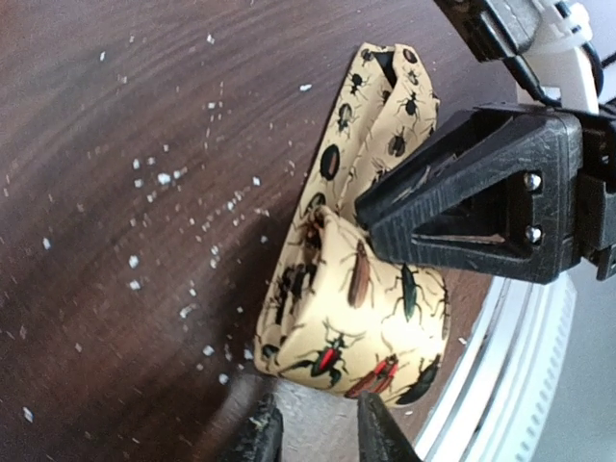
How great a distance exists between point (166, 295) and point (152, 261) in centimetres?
1.5

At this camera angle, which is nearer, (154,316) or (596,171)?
(596,171)

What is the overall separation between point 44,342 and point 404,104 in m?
0.25

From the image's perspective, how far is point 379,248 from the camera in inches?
4.56

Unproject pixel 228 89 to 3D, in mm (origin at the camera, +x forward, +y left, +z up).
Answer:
(162, 49, 84)

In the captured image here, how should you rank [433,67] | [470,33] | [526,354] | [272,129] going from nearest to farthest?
[470,33] → [272,129] → [526,354] → [433,67]

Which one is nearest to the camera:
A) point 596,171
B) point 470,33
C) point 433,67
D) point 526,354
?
point 596,171

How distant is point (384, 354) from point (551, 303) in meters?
0.23

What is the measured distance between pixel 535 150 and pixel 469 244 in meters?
0.04

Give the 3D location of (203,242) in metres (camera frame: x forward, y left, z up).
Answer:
(0.135, 0.049, -0.001)

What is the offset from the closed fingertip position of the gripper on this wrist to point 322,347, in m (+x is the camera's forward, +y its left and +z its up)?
(0.001, -0.001, 0.020)

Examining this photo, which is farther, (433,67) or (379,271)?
(433,67)

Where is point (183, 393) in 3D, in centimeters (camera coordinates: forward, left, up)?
(11.3, 5.4, -6.2)

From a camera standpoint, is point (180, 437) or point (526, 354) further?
point (526, 354)

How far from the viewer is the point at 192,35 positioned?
16.3cm

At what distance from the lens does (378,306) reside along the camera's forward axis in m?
0.10

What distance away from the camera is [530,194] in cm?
9.8

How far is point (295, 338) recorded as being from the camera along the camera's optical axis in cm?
9.2

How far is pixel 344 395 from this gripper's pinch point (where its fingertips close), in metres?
0.01

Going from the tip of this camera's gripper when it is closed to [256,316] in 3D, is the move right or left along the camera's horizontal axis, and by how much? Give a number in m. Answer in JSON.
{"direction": "left", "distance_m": 0.027}

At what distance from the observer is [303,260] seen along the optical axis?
0.387 feet

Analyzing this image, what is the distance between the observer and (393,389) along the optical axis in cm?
10.5

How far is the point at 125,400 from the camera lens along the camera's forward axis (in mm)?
102

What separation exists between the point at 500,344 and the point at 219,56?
26.4 cm

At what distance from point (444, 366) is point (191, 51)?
23.8cm

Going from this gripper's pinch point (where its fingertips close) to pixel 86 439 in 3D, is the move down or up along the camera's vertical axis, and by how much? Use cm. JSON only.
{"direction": "down", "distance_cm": 2.7}

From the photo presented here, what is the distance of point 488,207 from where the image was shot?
146mm
